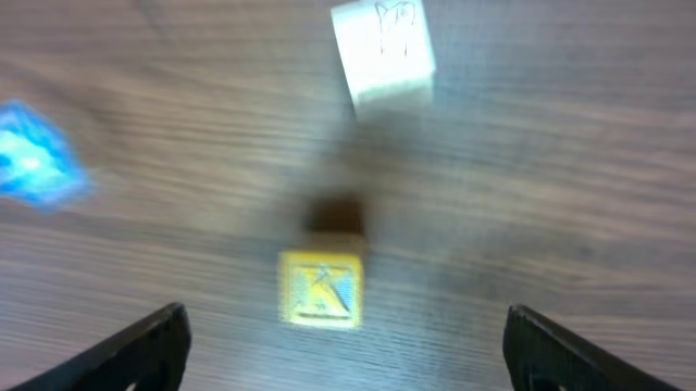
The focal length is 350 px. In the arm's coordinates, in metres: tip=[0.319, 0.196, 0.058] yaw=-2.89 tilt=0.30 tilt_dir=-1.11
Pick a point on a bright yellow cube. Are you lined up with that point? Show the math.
Bright yellow cube: pixel (320, 275)
Spot straight below the gripper: (351, 273)
Offset right in the image ~ -0.012 m
Offset up in the image ~ -0.001 m
Image right, in the arm's axes = (cos(yaw), sin(yaw)) = (cos(-2.89), sin(-2.89)) = (-0.969, -0.249)
Image up, in the arm's axes = (-sin(yaw), cos(yaw)) = (0.249, -0.969)
Move = offset right * image right + offset up * image up = -0.012 * (-0.969, -0.249) + (-0.001) * (0.249, -0.969) = (0.011, 0.004) m
New position = tip + move = (0.319, 0.196) + (0.011, 0.004) = (0.330, 0.200) m
Distance to move = sqrt(0.011**2 + 0.004**2) = 0.012 m
Lined up (within 0.02 m)? 0.012 < 0.02, so yes
